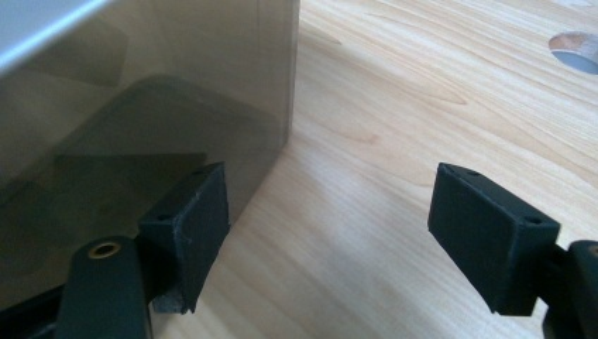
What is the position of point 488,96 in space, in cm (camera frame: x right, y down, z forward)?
(12.1, -4.6, 19.4)

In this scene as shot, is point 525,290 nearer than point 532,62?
Yes

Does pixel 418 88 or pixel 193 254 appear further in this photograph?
pixel 418 88

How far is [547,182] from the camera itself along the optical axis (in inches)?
6.25

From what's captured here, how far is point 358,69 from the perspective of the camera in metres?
0.212

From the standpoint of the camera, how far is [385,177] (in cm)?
16.3

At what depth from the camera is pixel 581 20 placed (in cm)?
23.6

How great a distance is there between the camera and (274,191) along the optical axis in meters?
0.161

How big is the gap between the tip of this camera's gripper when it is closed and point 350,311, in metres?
0.057

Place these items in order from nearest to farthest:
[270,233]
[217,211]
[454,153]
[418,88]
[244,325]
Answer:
[217,211] < [244,325] < [270,233] < [454,153] < [418,88]

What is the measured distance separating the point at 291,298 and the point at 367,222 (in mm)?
51

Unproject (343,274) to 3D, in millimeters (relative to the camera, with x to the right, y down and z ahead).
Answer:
(20, 47, 136)

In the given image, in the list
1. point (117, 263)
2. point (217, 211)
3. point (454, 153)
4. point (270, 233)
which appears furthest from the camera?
point (454, 153)

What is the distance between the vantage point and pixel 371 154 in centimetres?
17.2

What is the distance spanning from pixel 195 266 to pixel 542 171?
0.590 ft

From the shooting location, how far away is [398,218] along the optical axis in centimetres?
15.0

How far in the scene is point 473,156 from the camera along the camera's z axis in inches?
6.67

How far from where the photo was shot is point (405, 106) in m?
0.192

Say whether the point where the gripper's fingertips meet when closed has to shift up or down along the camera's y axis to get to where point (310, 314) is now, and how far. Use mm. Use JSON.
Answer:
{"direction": "down", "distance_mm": 54}

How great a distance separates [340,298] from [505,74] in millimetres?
187

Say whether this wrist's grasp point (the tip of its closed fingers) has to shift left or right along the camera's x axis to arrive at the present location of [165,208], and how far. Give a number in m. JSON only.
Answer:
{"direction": "left", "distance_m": 0.040}

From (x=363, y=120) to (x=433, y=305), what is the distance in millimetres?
105

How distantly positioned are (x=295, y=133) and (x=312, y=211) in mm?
52

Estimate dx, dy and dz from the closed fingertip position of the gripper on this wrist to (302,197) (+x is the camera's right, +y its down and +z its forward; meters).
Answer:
(-0.007, 0.008, 0.046)

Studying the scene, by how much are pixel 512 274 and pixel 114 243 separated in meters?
0.089

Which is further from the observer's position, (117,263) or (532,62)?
(532,62)

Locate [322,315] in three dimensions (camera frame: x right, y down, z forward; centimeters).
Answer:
(1.0, 6.1, 12.7)
